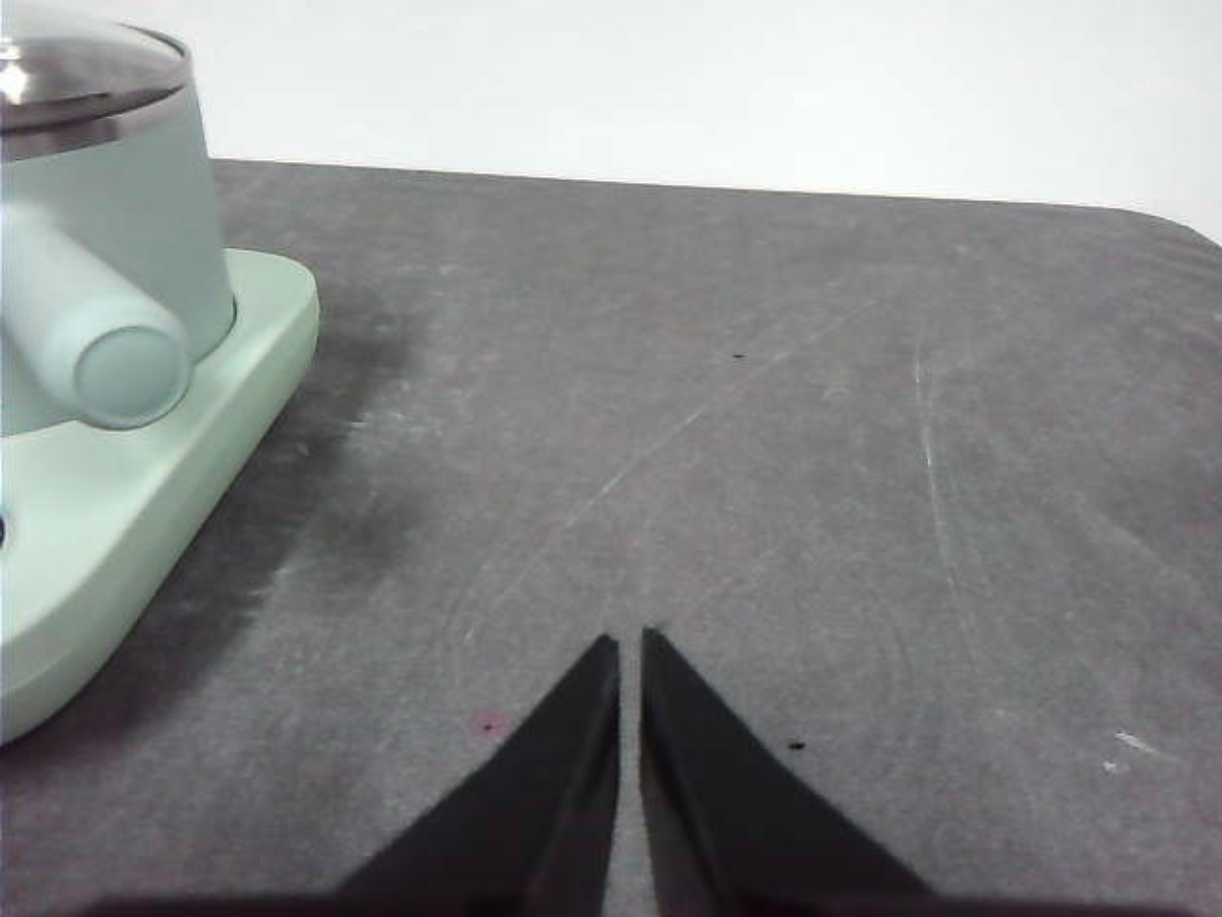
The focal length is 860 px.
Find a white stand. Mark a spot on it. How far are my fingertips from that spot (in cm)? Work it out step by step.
Where the fingertips would meet: pixel (633, 662), depth ≈ 12.3 cm
White stand: pixel (104, 505), depth ≈ 23.8 cm
Ahead = object depth − fingertip depth = 23.8 − 12.3 = 11.5 cm
Right of the fingertips ≈ -14.4 cm
Down from the fingertips ≈ -1.6 cm
Distance = √(ahead² + right² + down²) = √(11.5² + (-14.4)² + (-1.6)²) = 18.5 cm
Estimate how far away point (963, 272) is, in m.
0.577
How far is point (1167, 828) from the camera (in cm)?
23.9
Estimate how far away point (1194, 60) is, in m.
0.630
